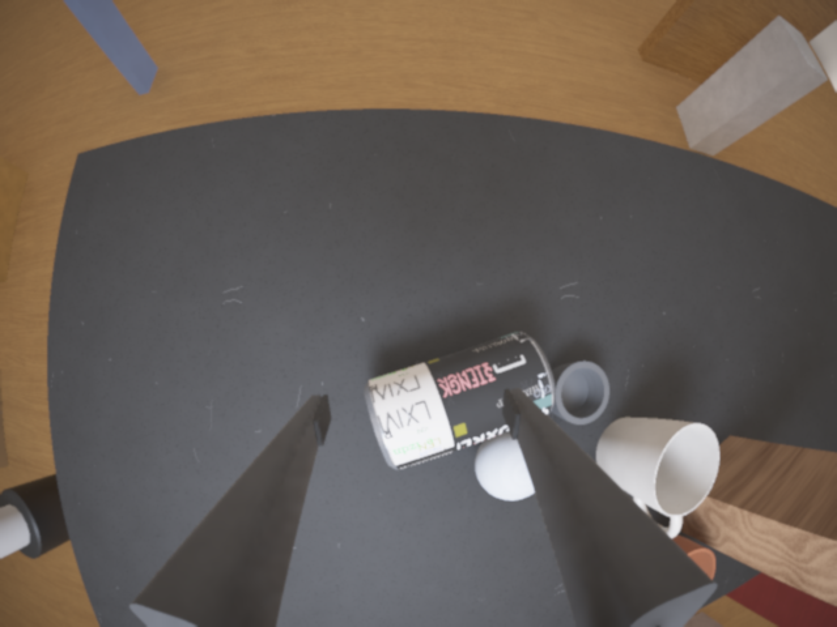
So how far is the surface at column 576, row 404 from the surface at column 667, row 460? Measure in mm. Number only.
108
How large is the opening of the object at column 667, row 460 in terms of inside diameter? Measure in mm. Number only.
70
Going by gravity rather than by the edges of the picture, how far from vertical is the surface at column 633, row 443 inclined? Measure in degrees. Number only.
3
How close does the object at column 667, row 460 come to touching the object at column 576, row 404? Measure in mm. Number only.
29
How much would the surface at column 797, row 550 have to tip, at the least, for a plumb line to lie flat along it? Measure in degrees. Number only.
0
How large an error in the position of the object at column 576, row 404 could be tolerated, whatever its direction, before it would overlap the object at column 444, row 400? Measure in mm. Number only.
10
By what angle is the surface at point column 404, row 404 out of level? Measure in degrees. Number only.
24
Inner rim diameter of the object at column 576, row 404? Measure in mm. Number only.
40
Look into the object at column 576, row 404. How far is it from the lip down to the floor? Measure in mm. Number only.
24
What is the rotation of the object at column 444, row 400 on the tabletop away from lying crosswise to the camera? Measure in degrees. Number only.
18
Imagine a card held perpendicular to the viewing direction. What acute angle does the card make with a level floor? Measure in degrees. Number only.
8
